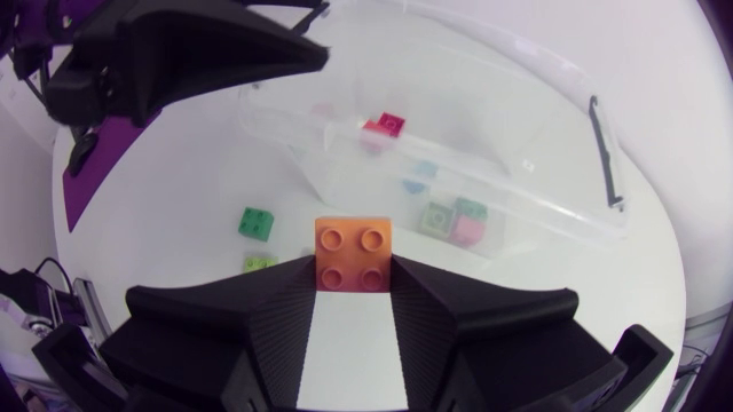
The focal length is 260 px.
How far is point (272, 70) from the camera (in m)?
0.093
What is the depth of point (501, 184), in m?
0.113
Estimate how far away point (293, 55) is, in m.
0.089
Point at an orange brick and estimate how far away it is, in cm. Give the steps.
Pixel: (353, 258)
Edges: (315, 255), (391, 255)
Size in the image = 391 - 315 = 76 px
Real size ≈ 3.0 cm
Distance from the camera = focal length * real size / size in the image = 260 * 3.0 / 76 = 10.3 cm
